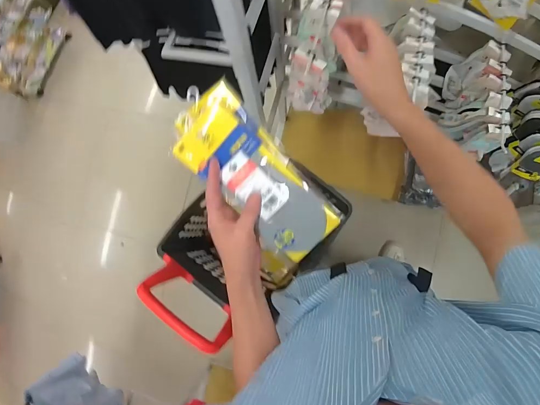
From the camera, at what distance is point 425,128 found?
0.359 meters

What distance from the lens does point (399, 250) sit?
1.435 m

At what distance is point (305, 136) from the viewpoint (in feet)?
4.872

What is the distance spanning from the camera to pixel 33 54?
5.006 ft

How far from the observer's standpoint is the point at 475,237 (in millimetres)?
377

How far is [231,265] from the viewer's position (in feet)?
1.430

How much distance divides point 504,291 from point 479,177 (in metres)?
0.143

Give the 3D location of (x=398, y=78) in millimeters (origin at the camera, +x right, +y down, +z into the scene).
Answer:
(152, -148, 358)

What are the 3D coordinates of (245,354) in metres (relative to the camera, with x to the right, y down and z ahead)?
(-0.036, 0.212, 0.435)

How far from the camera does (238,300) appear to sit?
0.441 meters

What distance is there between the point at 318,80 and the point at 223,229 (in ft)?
1.047

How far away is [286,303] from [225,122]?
37.2 cm

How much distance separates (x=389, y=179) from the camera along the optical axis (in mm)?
1398

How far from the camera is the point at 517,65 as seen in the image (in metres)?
0.694

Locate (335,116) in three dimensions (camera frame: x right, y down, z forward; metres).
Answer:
(0.290, -0.381, 1.437)
